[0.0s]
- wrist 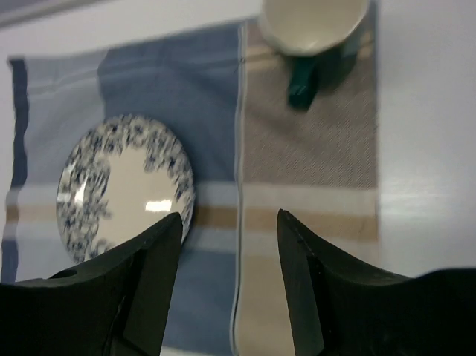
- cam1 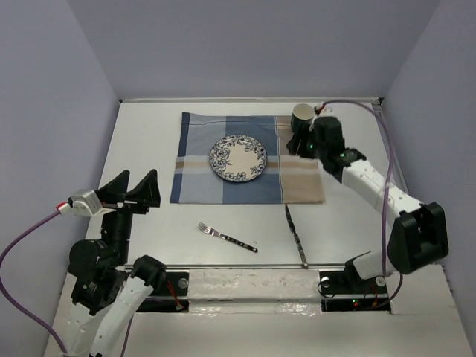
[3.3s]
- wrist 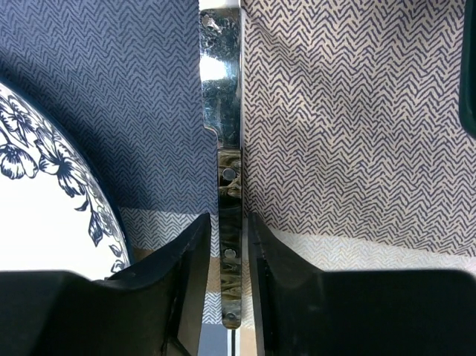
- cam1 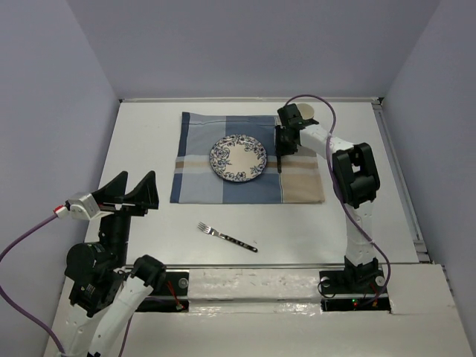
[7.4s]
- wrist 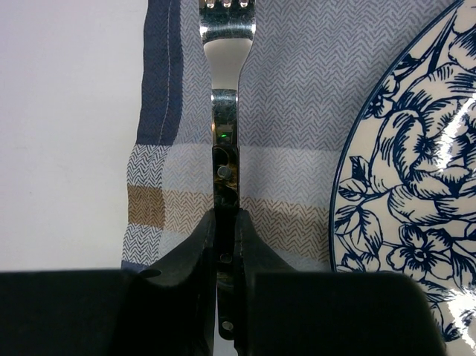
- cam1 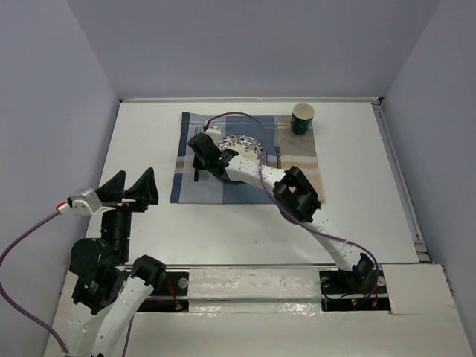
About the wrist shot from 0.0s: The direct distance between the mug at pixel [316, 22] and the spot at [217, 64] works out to 16.5 cm.
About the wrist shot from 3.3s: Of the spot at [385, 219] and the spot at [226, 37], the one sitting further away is the spot at [385, 219].
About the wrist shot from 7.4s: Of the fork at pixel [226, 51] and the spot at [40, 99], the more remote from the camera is the spot at [40, 99].
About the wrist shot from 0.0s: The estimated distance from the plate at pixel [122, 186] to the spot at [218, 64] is 20.0 cm.
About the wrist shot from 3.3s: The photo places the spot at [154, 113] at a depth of 13.6 cm.
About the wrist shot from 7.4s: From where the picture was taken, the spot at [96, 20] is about 20.7 cm away.
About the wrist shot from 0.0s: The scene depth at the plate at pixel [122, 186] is 38.7 cm.
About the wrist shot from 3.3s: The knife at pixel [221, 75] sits 12.3 cm from the camera.
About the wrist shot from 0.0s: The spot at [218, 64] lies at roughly 35.8 cm from the camera.
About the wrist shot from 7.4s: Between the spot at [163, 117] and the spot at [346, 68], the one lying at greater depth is the spot at [163, 117].
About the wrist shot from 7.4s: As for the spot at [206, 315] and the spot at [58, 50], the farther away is the spot at [58, 50].
